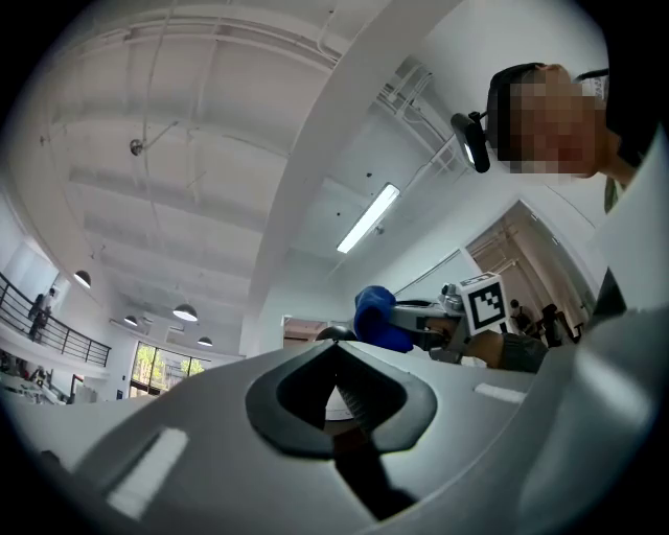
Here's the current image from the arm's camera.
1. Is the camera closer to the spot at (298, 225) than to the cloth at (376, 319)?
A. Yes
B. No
B.
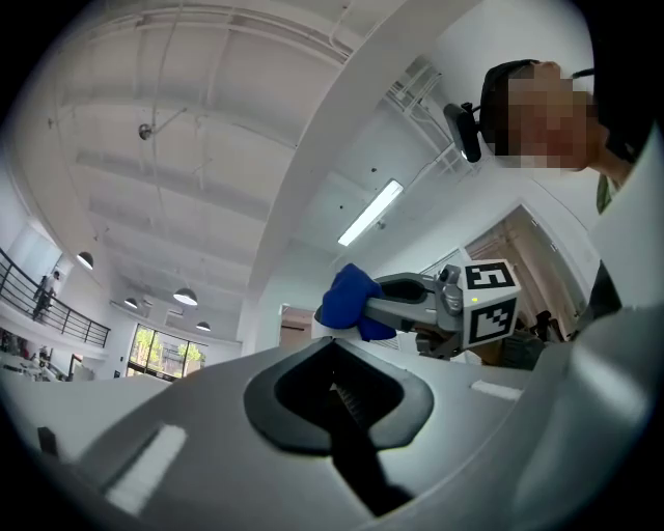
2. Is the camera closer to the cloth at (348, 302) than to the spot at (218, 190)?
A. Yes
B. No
A.
